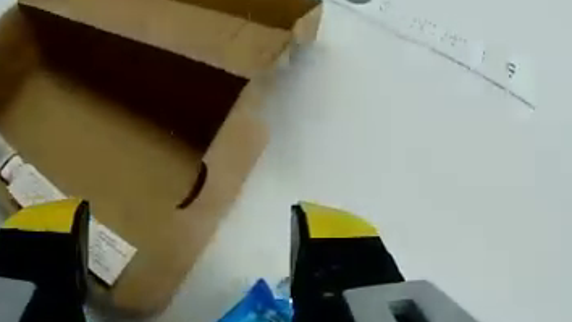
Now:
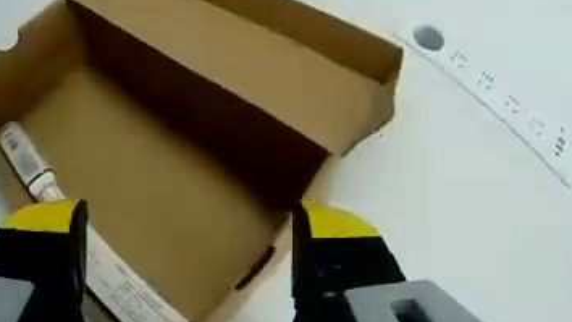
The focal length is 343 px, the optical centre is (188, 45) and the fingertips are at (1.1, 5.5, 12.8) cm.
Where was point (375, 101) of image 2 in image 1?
[288, 40]
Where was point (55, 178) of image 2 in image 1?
[22, 160]
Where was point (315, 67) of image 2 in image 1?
[242, 28]
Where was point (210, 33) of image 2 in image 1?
[147, 13]
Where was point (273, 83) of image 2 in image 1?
[201, 40]
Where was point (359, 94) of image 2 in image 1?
[277, 40]
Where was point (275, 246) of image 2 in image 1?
[207, 163]
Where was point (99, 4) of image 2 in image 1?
[47, 3]
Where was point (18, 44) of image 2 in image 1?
out of view
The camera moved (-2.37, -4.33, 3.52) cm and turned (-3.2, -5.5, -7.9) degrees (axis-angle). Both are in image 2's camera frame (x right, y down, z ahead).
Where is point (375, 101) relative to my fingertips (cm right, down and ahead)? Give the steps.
In image 1: (288, 40)
Lens distortion: too large to triangulate
Depth ≈ 23.8 cm
Right of the camera ≈ 14.7 cm
Down from the camera ≈ 4.3 cm
From the fingertips = (right, down, depth) - fingertips = (14.7, 4.3, 23.8) - (1.1, 5.5, 12.8) = (13.6, -1.2, 11.0) cm
Between the fingers? no
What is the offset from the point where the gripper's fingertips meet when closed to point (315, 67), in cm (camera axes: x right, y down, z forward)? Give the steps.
In image 1: (242, 28)
Lens distortion: small
Without the rotation = (242, 28) rotated by (3.2, 5.5, 7.9) degrees = (280, 18)
Shift in y = 18 - 67 = -49 px
Pixels from centre = 18 - 45 = -27 px
Depth = (focal length × move down - pixels from centre × move ahead) / shift = (343 × (-4.33) - (-27) × 3.52) / (-49) = (-1485.19 - (-95.04)) / (-49) = -1390.15 / (-49) = 28.4 cm
Right of the camera ≈ 11.1 cm
Down from the camera ≈ 1.9 cm
From the fingertips = (right, down, depth) - fingertips = (11.1, 1.9, 28.4) - (1.1, 5.5, 12.8) = (10.0, -3.6, 15.6) cm
Between the fingers? no
